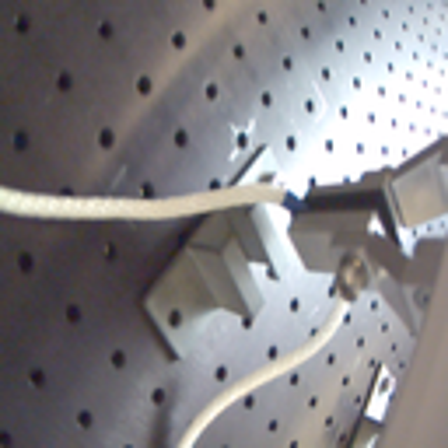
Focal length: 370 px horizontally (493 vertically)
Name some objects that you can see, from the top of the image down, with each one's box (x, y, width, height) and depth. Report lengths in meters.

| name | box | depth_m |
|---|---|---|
| gray metal bracket | [144, 147, 150, 210] | 0.159 |
| white braided rope | [0, 186, 284, 34] | 0.117 |

